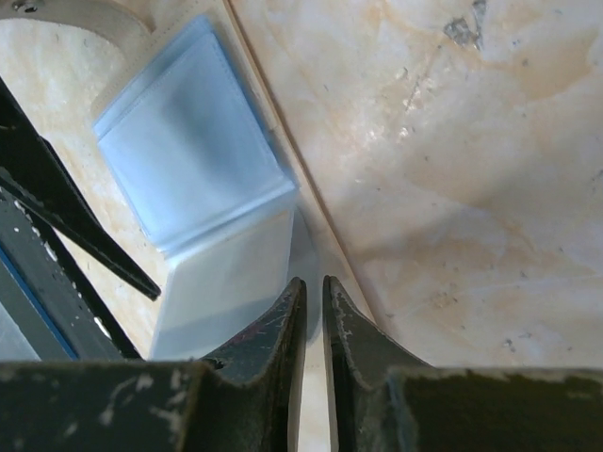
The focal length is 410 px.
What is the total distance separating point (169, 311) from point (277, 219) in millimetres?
75

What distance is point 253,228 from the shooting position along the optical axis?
173mm

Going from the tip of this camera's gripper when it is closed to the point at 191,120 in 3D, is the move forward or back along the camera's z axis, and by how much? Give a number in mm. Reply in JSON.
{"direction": "forward", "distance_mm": 21}

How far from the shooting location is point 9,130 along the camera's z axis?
0.11 meters

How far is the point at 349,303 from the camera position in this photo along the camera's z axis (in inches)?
4.48

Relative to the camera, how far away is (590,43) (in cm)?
9.7

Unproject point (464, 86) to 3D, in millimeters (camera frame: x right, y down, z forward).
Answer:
(48, -41, 116)

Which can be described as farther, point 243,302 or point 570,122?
point 243,302

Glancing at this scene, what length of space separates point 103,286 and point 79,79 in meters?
0.13

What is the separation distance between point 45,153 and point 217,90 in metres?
0.07

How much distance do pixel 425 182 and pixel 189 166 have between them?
101 millimetres

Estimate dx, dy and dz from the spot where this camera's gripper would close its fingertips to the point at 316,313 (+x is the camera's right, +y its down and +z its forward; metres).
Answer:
(0.001, 0.014, 0.020)

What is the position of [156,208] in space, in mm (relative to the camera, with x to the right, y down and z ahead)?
(-69, -8, 200)

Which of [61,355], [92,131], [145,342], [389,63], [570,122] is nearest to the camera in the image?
[570,122]

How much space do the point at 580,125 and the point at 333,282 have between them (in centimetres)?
8.5

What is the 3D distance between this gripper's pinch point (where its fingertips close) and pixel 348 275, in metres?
0.02

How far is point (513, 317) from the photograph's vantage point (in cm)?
13.1

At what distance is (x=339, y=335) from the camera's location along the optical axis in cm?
9.2

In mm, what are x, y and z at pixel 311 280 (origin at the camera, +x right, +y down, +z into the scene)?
(4, 22, 164)

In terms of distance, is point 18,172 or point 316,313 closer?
point 18,172

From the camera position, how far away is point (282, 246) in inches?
6.23

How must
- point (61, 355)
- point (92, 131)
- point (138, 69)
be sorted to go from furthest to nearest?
point (61, 355), point (92, 131), point (138, 69)

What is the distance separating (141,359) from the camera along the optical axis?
28.0cm

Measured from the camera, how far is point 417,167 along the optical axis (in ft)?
0.43

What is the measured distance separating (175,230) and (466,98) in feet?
0.46

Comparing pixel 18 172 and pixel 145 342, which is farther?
pixel 145 342

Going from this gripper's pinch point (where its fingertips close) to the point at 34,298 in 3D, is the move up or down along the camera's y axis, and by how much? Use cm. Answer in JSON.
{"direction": "down", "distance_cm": 3.6}
